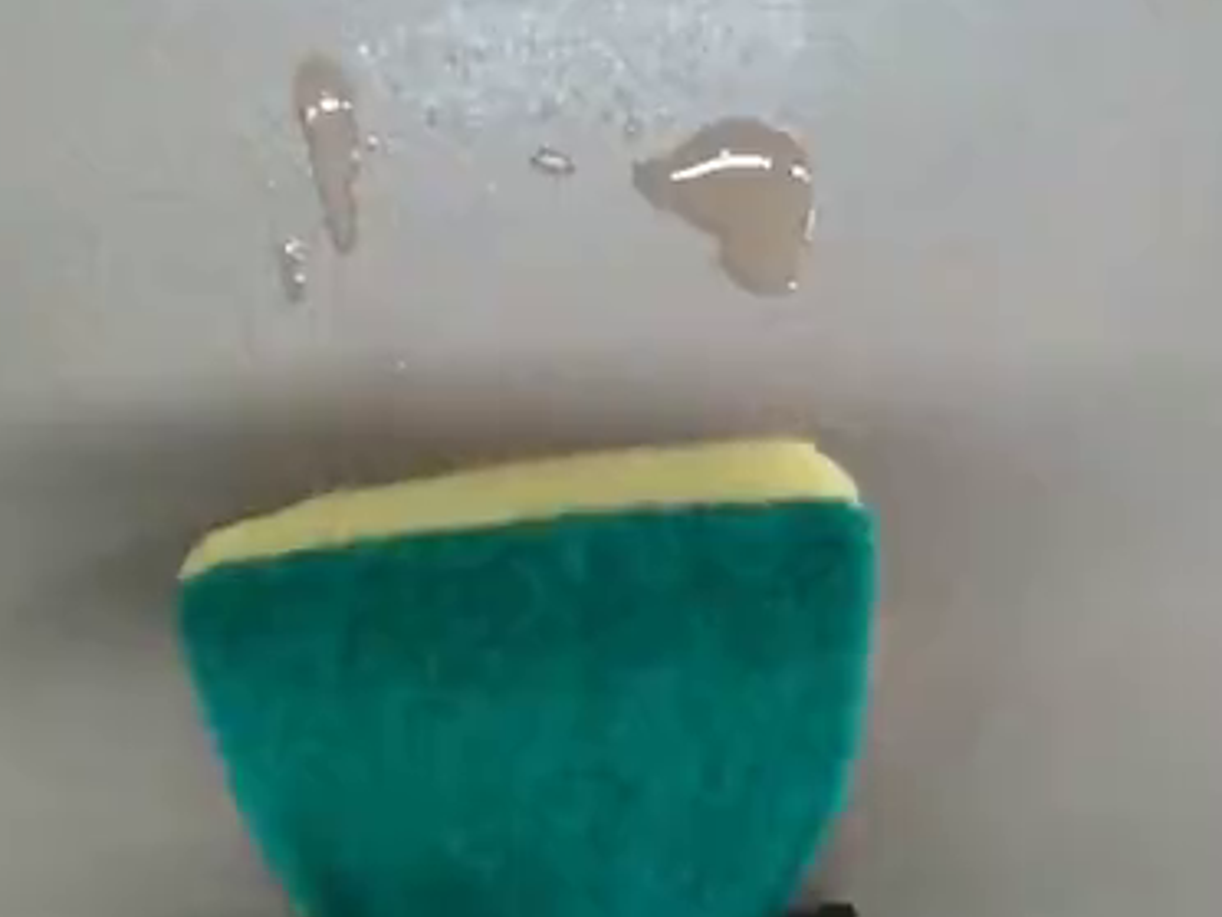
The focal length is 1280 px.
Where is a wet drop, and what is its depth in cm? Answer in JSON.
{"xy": [734, 179], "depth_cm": 14.5}
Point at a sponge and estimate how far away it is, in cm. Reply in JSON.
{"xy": [537, 711], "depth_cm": 12.2}
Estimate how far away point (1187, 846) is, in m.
0.170
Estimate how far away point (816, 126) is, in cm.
14.4
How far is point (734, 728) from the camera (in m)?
0.125
